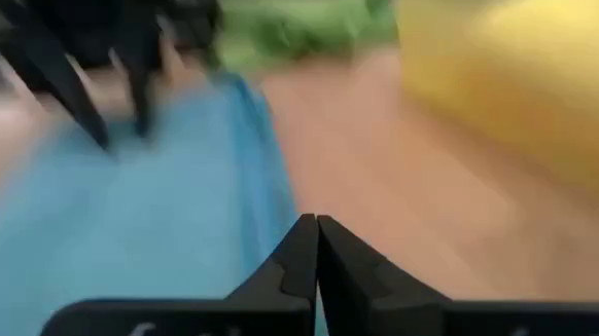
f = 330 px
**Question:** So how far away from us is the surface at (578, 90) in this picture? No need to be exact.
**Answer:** I'd say 17 cm.

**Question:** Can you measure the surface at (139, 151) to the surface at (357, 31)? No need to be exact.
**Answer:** It comes to 21 cm.

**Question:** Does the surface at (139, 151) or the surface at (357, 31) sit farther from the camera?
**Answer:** The surface at (357, 31), it's more distant.

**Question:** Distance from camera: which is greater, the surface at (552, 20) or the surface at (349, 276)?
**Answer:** The more distant is the surface at (552, 20).

